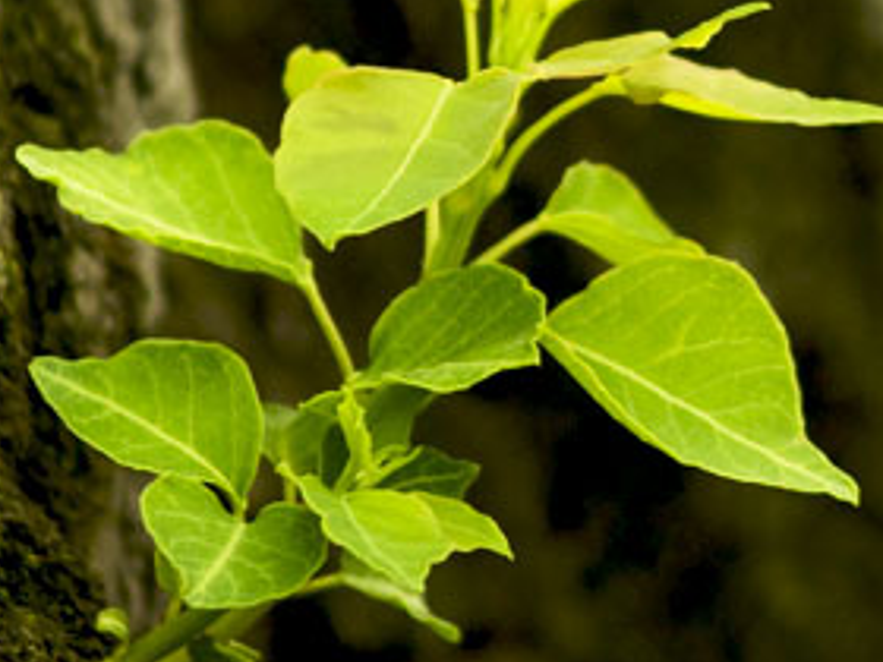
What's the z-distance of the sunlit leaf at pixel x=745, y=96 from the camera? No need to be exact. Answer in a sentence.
The distance from the camera to the sunlit leaf at pixel x=745, y=96 is 41cm.

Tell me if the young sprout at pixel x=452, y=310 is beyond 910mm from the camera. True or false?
false

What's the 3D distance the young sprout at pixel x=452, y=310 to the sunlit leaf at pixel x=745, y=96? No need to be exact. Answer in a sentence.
Measured in 3D, the distance from the young sprout at pixel x=452, y=310 to the sunlit leaf at pixel x=745, y=96 is 6cm.

